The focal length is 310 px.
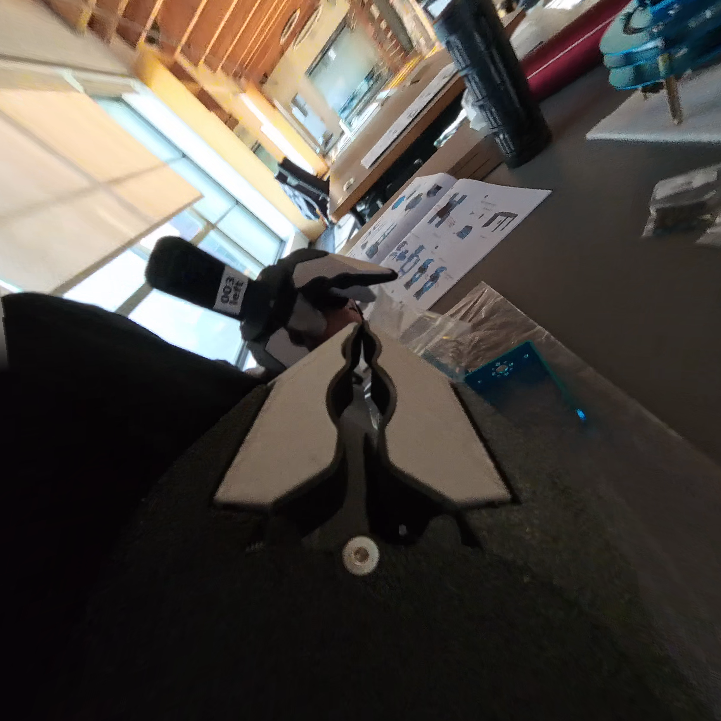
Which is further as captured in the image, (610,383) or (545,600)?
(610,383)

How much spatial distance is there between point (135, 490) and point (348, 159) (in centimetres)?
183.2

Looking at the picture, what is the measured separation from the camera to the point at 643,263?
0.213m

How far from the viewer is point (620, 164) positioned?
0.908 ft

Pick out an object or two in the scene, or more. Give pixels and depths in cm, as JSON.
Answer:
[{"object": "blue bracket", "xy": [512, 378], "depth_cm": 23.7}, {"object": "desk", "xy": [637, 290], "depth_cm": 20.6}, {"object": "bag", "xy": [488, 318], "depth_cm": 29.0}, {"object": "open instruction booklet", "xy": [447, 229], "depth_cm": 43.6}, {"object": "dark cylinder", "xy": [488, 68], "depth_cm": 32.9}]

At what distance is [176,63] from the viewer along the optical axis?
400.8 centimetres

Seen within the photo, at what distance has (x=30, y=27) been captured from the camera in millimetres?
2624

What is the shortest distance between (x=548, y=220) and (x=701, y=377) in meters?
0.207

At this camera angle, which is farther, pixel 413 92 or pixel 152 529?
pixel 413 92

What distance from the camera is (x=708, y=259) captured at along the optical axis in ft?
0.608

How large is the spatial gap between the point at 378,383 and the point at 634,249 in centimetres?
24.3

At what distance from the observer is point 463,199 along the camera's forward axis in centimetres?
44.4

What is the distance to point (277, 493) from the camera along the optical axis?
0.216ft

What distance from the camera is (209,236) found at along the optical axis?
11.240 feet

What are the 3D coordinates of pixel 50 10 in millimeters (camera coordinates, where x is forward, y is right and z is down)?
(3026, -3024, -3424)

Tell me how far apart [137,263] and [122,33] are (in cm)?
371.8

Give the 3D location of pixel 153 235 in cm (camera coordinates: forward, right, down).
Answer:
(261.5, -173.6, -105.5)
